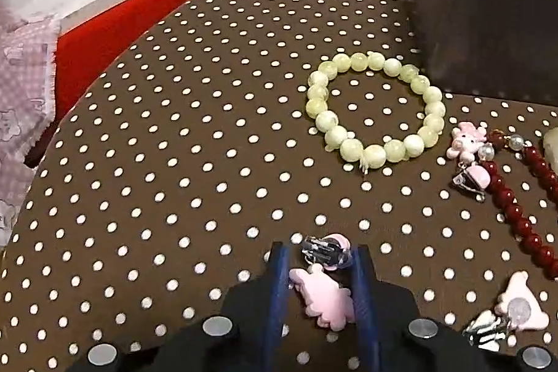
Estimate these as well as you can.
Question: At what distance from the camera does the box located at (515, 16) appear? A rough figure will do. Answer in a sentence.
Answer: The estimated depth of the box located at (515, 16) from the camera is 6 inches.

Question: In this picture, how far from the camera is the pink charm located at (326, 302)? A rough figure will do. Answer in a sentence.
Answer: Looking through the camera, the pink charm located at (326, 302) is about 5 inches away.

